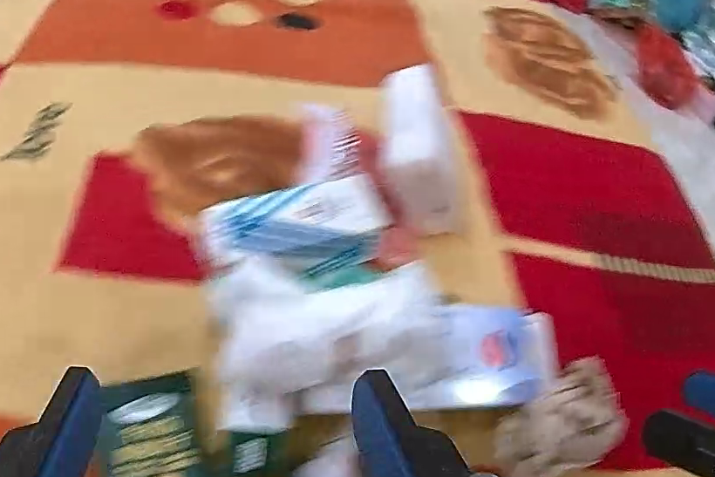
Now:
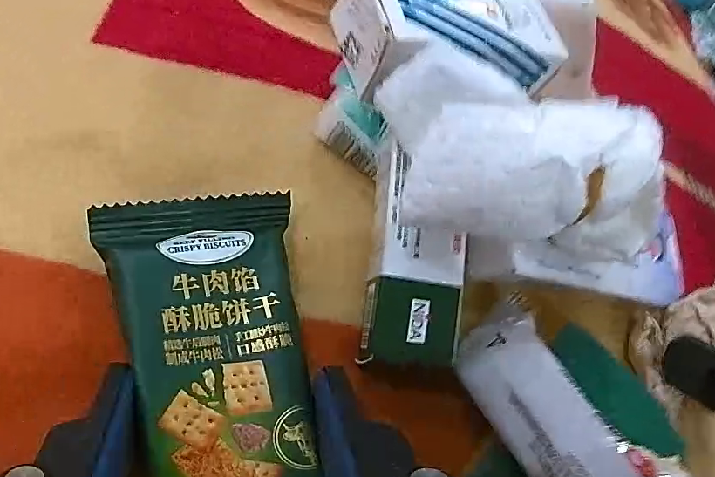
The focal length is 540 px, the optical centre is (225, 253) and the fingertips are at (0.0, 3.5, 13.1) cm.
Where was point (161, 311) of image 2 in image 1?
[111, 452]
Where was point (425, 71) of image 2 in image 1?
[237, 282]
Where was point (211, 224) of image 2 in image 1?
[141, 396]
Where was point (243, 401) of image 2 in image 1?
out of view
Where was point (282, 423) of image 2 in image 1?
out of view
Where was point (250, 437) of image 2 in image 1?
out of view
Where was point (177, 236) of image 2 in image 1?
[120, 406]
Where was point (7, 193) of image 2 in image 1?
[11, 377]
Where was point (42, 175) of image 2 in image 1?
[31, 364]
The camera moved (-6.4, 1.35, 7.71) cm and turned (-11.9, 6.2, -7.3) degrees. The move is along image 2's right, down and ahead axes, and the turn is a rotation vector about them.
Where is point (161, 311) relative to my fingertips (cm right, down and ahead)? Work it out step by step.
Same point in image 1: (111, 452)
Lens distortion: too large to triangulate
Estimated depth ≈ 12.1 cm
Right of the camera = (x − centre x) × depth ÷ focal length = (161 − 225) × 12.1 ÷ 540 = -1.4 cm
Down from the camera = (y − centre y) × depth ÷ focal length = (311 − 253) × 12.1 ÷ 540 = 1.3 cm
From the fingertips = (right, down, depth) − fingertips = (-1.4, 1.3, 12.1) − (0.0, 3.5, 13.1) = (-1.4, -2.2, -1.0) cm
Is that point where the fingertips would close? no
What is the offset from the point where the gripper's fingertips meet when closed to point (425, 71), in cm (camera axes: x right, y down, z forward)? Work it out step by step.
Same point in image 1: (237, 282)
Lens distortion: too large to triangulate
Estimated depth ≈ 11.7 cm
Right of the camera ≈ 4.8 cm
Down from the camera ≈ -4.3 cm
From the fingertips = (right, down, depth) − fingertips = (4.8, -4.3, 11.7) − (0.0, 3.5, 13.1) = (4.8, -7.8, -1.4) cm
Is that point where the fingertips would close? no
